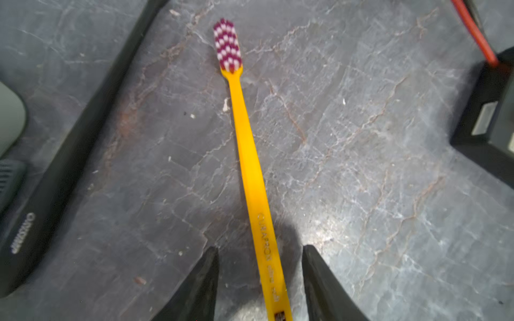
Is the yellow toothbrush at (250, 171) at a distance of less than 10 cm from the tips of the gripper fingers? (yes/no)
yes
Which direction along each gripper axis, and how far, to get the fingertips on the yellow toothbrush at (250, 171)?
left by 0.5 cm, up by 3.7 cm, forward by 2.1 cm
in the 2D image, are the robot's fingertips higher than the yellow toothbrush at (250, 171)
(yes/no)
no
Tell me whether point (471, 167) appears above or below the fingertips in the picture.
above
